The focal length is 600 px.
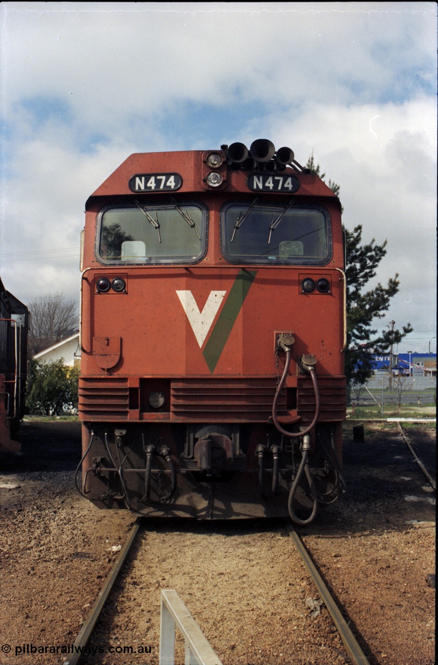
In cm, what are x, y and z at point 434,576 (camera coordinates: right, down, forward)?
(185, 211, 514)

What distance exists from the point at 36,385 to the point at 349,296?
1260 centimetres

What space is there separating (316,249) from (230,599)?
3488 millimetres

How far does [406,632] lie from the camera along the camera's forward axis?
13.2ft

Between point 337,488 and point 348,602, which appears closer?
point 348,602

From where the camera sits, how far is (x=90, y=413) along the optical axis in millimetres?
5898

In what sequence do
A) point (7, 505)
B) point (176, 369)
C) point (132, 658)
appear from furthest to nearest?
point (7, 505)
point (176, 369)
point (132, 658)

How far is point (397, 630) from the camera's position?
159 inches

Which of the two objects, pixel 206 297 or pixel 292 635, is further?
pixel 206 297

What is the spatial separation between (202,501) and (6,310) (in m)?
7.94

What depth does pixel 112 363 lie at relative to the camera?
5.92 metres

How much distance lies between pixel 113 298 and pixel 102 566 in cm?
254

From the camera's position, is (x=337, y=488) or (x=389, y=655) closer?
(x=389, y=655)

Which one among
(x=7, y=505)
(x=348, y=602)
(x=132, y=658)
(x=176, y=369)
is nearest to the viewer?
(x=132, y=658)

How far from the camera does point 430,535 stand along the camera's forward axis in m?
6.39

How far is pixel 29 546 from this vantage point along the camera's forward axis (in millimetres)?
6004

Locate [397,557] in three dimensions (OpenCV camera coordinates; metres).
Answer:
(1.69, 2.13, 5.66)

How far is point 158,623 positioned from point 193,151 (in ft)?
14.3

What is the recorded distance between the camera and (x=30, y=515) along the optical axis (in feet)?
23.8

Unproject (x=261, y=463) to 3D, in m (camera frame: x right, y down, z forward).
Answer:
(0.40, 1.25, 5.69)

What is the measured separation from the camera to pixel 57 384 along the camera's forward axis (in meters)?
23.7

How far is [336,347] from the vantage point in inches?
236

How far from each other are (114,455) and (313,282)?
265cm
